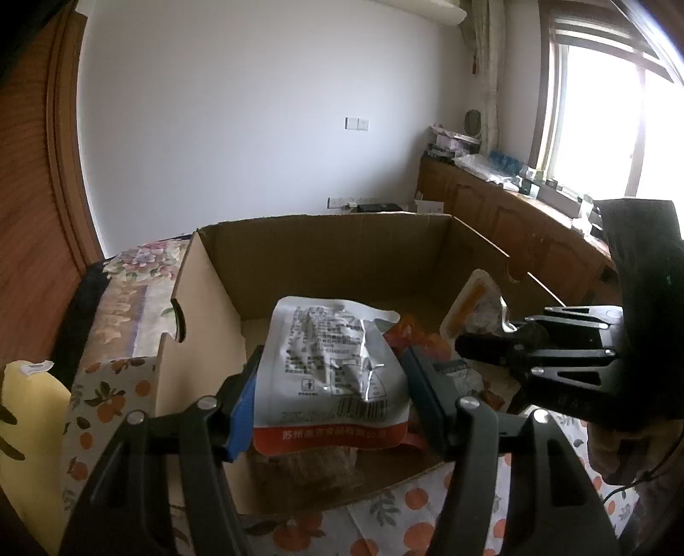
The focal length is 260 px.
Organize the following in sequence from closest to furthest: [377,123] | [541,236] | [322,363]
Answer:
[322,363], [541,236], [377,123]

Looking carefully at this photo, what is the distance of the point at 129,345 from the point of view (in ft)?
1.567

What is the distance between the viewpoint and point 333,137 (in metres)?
1.617

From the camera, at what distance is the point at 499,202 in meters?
1.323

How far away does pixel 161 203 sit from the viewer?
1.427m

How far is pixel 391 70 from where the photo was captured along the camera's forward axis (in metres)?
1.389

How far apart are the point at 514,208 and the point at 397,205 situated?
104.6 cm

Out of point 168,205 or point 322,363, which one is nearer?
point 322,363

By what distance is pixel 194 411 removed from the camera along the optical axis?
6.9 centimetres

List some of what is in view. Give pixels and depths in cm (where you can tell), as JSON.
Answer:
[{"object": "orange bottom band", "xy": [330, 437]}, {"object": "orange-print cloth", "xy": [106, 401]}, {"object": "open cardboard box", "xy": [342, 257], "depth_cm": 29.5}]

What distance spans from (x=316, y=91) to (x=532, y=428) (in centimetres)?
186.1

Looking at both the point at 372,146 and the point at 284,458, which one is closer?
the point at 284,458

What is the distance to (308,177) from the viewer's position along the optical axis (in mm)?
1742

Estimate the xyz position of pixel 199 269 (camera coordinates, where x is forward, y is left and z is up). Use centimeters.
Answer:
(20.3, 12.1, 1.3)

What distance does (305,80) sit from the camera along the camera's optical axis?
4.269 ft

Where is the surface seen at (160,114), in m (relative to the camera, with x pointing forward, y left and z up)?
(1.072, 1.101, 1.045)

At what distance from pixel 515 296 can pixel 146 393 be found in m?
0.401

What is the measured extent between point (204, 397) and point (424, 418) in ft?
0.257
